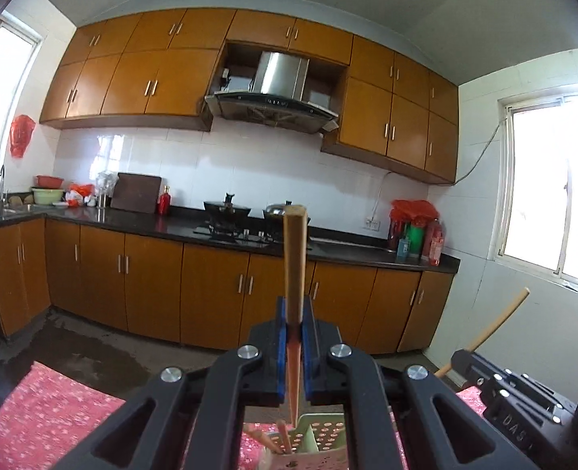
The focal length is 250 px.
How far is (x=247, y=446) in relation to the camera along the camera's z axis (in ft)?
0.982

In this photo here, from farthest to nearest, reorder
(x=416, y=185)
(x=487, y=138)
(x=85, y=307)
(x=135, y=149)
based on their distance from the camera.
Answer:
1. (x=416, y=185)
2. (x=135, y=149)
3. (x=487, y=138)
4. (x=85, y=307)

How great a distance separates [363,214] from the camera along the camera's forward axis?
2.029 meters

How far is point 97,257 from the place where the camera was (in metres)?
1.196

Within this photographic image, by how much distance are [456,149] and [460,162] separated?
4.66 inches

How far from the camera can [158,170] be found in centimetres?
172.3

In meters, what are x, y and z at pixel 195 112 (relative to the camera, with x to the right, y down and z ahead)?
(-0.597, -0.784, 1.360)

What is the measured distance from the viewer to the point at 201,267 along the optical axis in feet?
4.310

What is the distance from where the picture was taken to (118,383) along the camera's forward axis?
906 mm

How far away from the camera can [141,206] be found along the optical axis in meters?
1.656

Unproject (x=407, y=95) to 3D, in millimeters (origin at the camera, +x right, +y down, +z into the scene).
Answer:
(910, -1089, 1542)

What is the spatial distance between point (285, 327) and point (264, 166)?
185.4cm

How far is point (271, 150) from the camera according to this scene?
1.842 meters

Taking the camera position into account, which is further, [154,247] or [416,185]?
[416,185]

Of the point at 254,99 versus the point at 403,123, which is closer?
the point at 254,99

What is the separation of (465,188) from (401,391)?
6.982 feet

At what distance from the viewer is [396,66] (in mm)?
1490

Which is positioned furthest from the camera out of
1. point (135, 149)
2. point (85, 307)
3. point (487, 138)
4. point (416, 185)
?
point (416, 185)

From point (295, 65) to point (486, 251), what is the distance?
6.146 feet

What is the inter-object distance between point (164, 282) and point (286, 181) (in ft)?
3.796

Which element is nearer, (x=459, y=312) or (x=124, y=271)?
(x=124, y=271)

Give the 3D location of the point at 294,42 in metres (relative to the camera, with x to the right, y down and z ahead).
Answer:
(0.031, -1.359, 1.365)

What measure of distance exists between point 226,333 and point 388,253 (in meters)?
1.330
